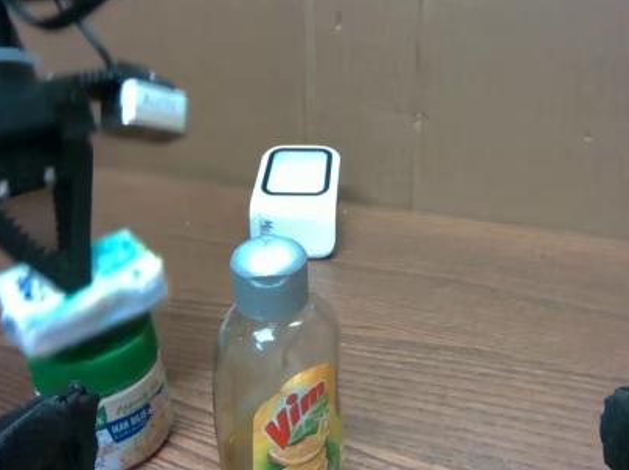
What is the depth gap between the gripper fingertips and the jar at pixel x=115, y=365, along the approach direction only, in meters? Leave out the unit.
0.138
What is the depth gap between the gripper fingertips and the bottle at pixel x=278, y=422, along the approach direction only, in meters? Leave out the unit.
0.093
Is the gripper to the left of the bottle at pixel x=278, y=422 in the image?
No.
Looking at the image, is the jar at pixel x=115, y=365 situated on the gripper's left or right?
left
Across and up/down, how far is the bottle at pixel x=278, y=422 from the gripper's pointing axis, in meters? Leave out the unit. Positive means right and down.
(-0.037, 0.099)
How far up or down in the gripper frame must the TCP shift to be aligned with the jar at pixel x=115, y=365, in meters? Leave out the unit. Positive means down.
0.106
